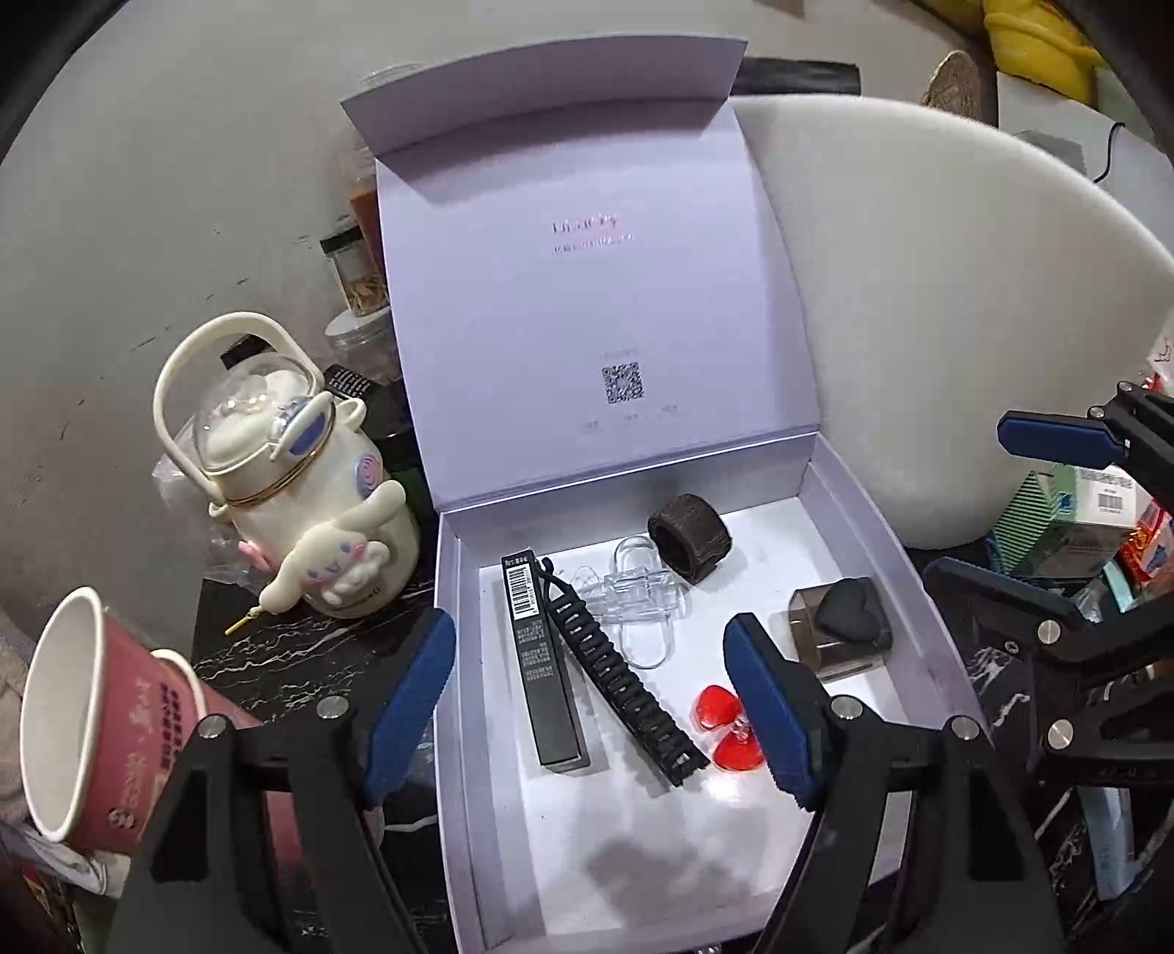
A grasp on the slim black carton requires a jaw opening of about 0.8 inches.
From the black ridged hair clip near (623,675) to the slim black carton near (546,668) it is 1.4 inches.
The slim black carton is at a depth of 7.9 inches.
